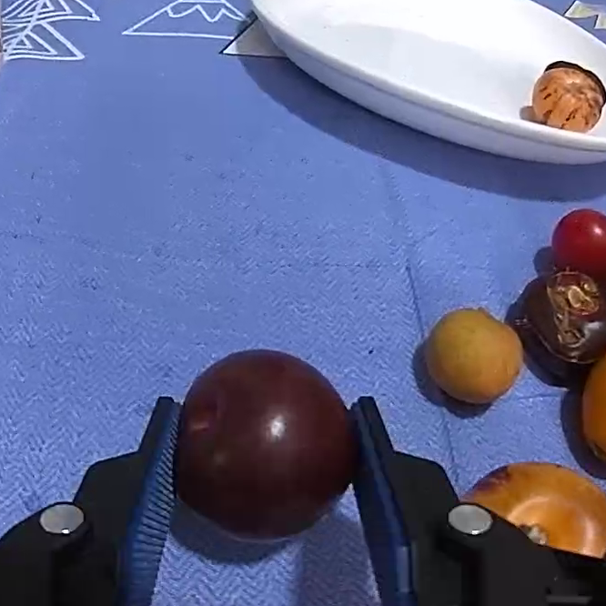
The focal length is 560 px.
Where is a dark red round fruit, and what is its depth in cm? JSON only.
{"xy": [264, 447], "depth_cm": 10.1}
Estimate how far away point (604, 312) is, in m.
0.161
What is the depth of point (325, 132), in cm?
25.0
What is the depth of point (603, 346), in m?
0.158
